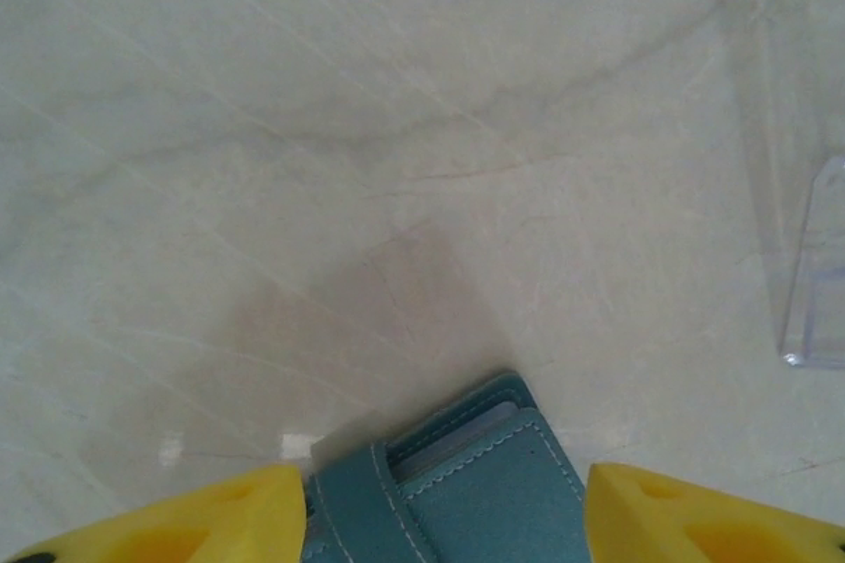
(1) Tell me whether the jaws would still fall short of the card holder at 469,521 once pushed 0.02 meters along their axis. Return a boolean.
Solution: True
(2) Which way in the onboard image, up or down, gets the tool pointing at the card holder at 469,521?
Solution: Down.
